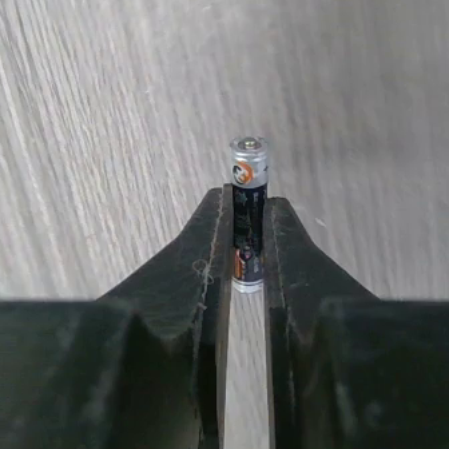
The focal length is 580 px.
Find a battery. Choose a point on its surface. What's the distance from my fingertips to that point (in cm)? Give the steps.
Where the fingertips would meet: pixel (247, 205), depth ≈ 14.9 cm
Battery: pixel (246, 147), depth ≈ 15.0 cm
Forward = object depth - fingertip depth = 15.0 - 14.9 = 0.1 cm
Right of the fingertips ≈ 0.0 cm
Down from the fingertips ≈ -1.5 cm
Distance = √(forward² + right² + down²) = √(0.1² + 0.0² + (-1.5)²) = 1.5 cm
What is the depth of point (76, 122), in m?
0.191
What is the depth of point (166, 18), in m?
0.178
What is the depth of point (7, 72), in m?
0.188
